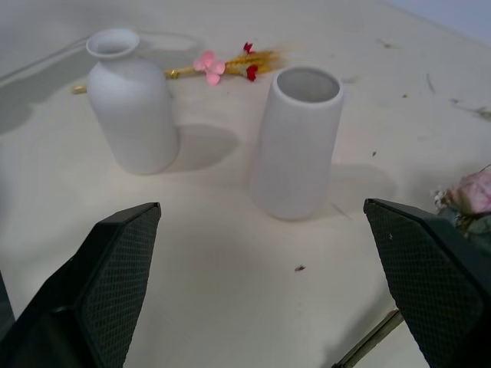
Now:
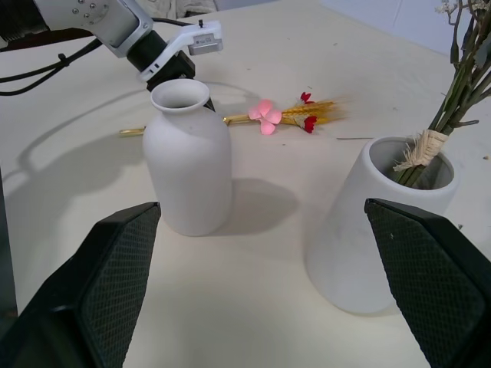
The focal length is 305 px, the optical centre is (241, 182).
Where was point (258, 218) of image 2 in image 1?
[203, 157]
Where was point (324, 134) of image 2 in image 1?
[266, 82]
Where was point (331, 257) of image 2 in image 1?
[257, 177]
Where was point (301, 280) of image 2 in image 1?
[239, 204]
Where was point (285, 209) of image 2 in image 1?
[227, 148]
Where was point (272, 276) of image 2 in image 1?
[215, 202]
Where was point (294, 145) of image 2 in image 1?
[237, 92]
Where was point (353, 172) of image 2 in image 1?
[263, 101]
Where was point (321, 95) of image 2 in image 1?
[265, 46]
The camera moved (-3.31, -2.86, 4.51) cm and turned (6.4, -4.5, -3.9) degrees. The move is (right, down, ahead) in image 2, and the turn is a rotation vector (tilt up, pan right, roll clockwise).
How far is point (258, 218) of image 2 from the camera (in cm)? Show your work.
In image 1: (203, 157)
Lens distortion: small
Without the rotation = (203, 157) rotated by (-6.4, 4.5, 3.9) degrees = (228, 189)
Shift in x = 228 - 258 = -30 px
Pixels from centre = 228 - 241 = -13 px
Depth = (focal length * move right - pixels from centre * move ahead) / shift = (305 * (-3.31) - (-13) * 4.51) / (-30) = (-1009.55 - (-58.63)) / (-30) = -950.92 / (-30) = 31.7 cm
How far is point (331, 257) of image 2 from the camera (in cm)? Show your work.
In image 1: (257, 177)
Lens distortion: small
Without the rotation = (257, 177) rotated by (-6.4, 4.5, 3.9) degrees = (280, 213)
Shift in x = 280 - 331 = -51 px
Pixels from centre = 280 - 241 = 39 px
Depth = (focal length * move right - pixels from centre * move ahead) / shift = (305 * (-3.31) - 39 * 4.51) / (-51) = (-1009.55 - 175.89) / (-51) = -1185.44 / (-51) = 23.2 cm
